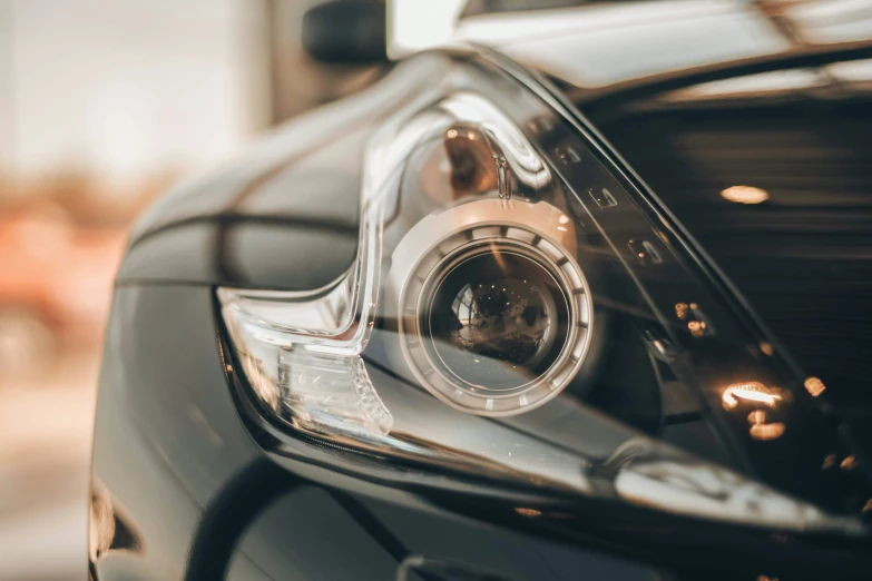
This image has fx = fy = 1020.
The chrome ring measures 10.7 cm across.
In camera coordinates, the chrome ring has a depth of 57.4 cm.
The distance between the camera and the clear headlight cover comes out to 56.8 cm.
distance from the clear headlight cover near [535, 327] to the chrome ring near [469, 239] is roughly 6.2 cm
